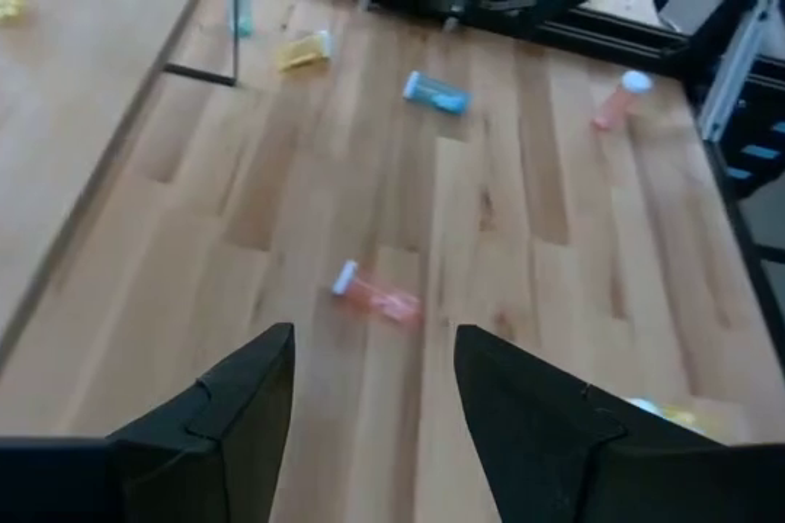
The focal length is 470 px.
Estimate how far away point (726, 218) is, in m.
0.480
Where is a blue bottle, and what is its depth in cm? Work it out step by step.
Location: (426, 92)
Opposite edges: (406, 83), (466, 107)
Apparent size = √((466 − 406)² + (107 − 83)²) = 65 px
Real size ≈ 6.8 cm
Distance from the camera = focal length × real size / apparent size = 470 × 6.8 / 65 = 49.2 cm
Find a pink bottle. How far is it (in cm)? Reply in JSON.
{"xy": [635, 84], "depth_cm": 46.8}
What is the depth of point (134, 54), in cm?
25.0
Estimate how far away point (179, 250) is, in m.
0.357
